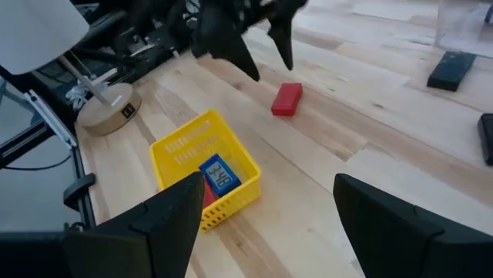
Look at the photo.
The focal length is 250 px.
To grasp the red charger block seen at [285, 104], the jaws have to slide right.
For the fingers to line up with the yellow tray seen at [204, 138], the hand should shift 76 mm left.
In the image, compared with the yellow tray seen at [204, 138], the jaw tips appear lower.
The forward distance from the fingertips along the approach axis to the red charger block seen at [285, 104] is 292 mm.
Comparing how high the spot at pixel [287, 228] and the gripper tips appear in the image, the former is lower.
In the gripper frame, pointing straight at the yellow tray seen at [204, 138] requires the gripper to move down.
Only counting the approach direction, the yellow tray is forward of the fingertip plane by 269 mm.
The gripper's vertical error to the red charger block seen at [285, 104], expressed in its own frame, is 30 mm down.
